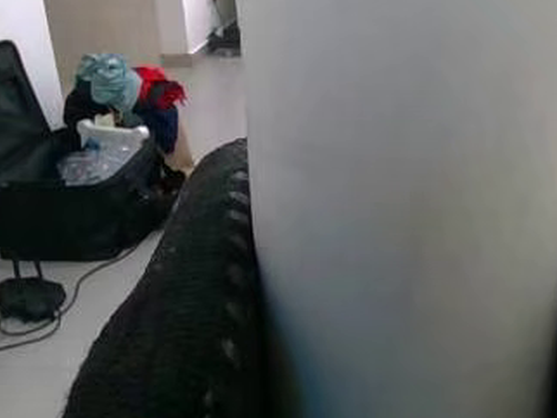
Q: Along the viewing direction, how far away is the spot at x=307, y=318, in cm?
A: 6.6
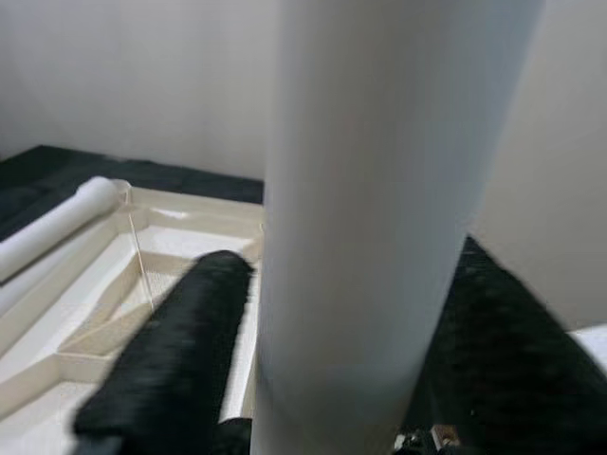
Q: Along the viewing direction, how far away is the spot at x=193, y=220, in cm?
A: 58.2
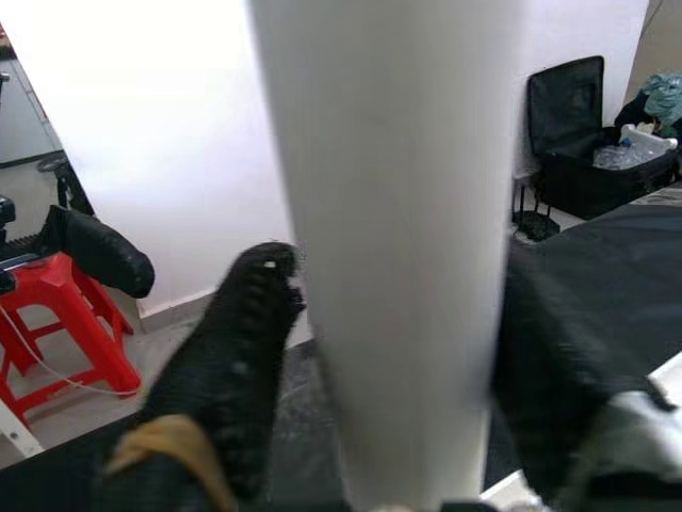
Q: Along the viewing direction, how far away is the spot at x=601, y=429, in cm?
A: 6.2
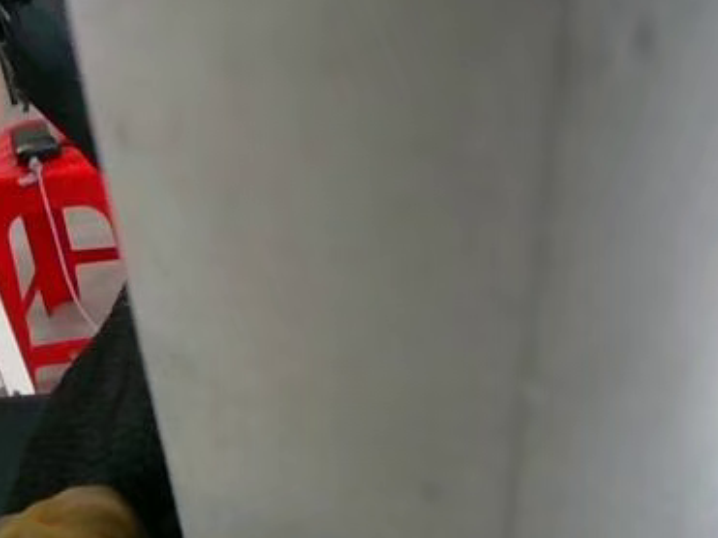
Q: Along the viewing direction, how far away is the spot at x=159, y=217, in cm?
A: 5.6
